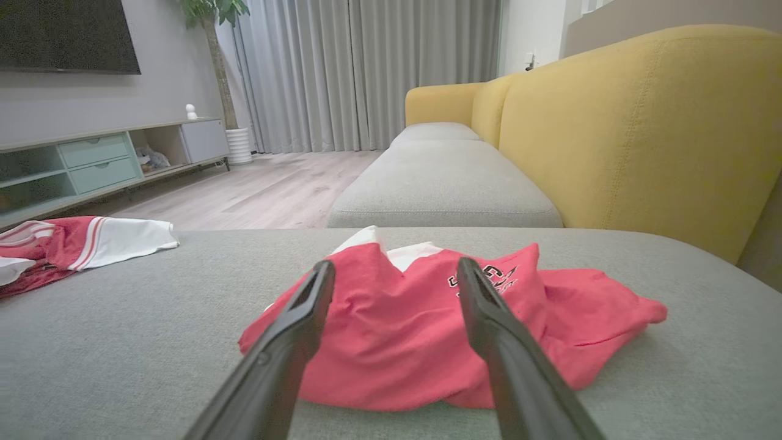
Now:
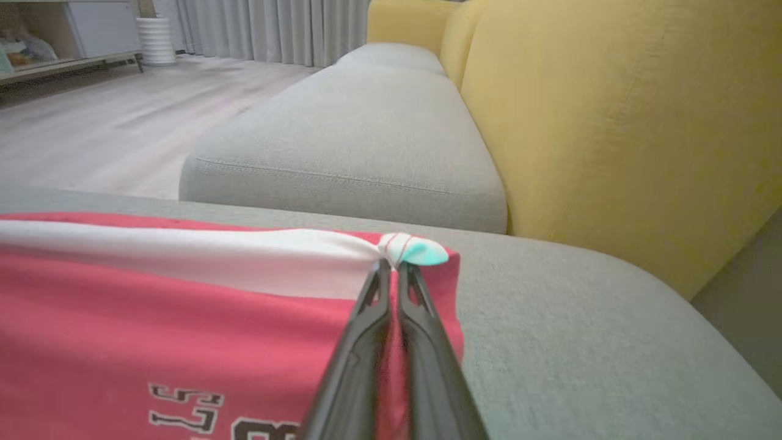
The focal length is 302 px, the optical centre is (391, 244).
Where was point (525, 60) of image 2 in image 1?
[555, 120]
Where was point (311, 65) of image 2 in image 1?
[359, 149]
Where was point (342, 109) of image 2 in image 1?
[424, 171]
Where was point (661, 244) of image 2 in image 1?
[686, 226]
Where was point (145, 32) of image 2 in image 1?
[231, 140]
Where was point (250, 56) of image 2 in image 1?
[309, 149]
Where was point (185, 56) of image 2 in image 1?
[257, 155]
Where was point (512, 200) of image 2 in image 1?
[565, 215]
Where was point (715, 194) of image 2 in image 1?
[713, 183]
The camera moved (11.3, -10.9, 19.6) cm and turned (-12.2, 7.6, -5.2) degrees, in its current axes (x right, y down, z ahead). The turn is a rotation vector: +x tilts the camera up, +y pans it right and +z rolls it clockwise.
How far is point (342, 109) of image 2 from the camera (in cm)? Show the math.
Same point in image 1: (424, 171)
Lens distortion: small
Without the rotation = (424, 171) rotated by (12.2, -7.6, 5.2) degrees = (395, 101)
Parallax in x = 395 − 342 = 53 px
Pixels from centre = 395 − 391 = 4 px
Depth = (focal length × move right − pixels from centre × move ahead) / parallax = (302 × 11.3 − 4 × 19.6) / 53 = (3412.6 − 78.4) / 53 = 3334.2 / 53 = 62.9 cm
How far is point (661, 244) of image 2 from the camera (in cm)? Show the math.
Same point in image 1: (686, 226)
Lens distortion: too large to triangulate
Depth by eye ≈ 40.6 cm
